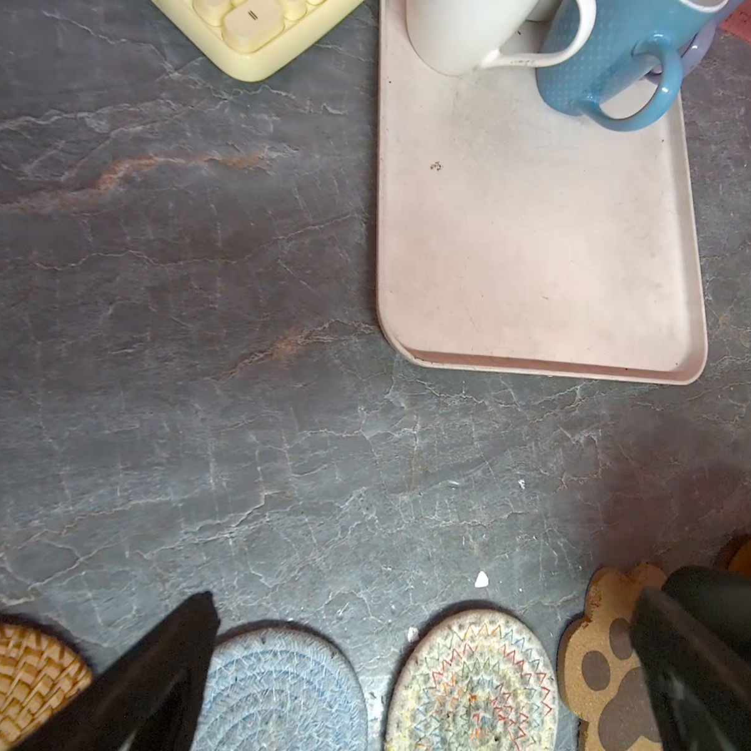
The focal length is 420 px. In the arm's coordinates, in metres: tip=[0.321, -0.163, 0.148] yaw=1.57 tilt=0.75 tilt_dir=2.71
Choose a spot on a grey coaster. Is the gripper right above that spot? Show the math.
Grey coaster: at (285, 699)
Going straight down, the gripper lands at: (321, 529)
Error right in the picture: about -0.015 m
Error up in the picture: about -0.070 m
Picture right, in the arm's axes = (cos(yaw), sin(yaw)) = (cos(1.57), sin(1.57)) = (0.001, 1.000)
Picture up, in the arm's axes = (-sin(yaw), cos(yaw)) = (-1.000, 0.001)
Move = error right * picture right + error up * picture up = -0.015 * (0.001, 1.000) + (-0.070) * (-1.000, 0.001) = (0.070, -0.015) m
Target = tip + move = (0.321, -0.163) + (0.070, -0.015) = (0.391, -0.178) m
Distance to move = sqrt(0.070^2 + (-0.015)^2) = 0.072 m
Lined up (within 0.02 m)? 0.072 >= 0.02, so no
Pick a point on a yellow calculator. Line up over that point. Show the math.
Yellow calculator: at (251, 35)
Going straight down, the gripper lands at: (321, 529)
Error right in the picture: about -0.053 m
Error up in the picture: about 0.239 m
Picture right, in the arm's axes = (cos(yaw), sin(yaw)) = (cos(1.57), sin(1.57)) = (0.001, 1.000)
Picture up, in the arm's axes = (-sin(yaw), cos(yaw)) = (-1.000, 0.001)
Move = error right * picture right + error up * picture up = -0.053 * (0.001, 1.000) + 0.239 * (-1.000, 0.001) = (-0.239, -0.053) m
Target = tip + move = (0.321, -0.163) + (-0.239, -0.053) = (0.082, -0.216) m
Distance to move = sqrt((-0.239)^2 + (-0.053)^2) = 0.245 m
Already lined up (within 0.02 m)? 0.245 >= 0.02, so no
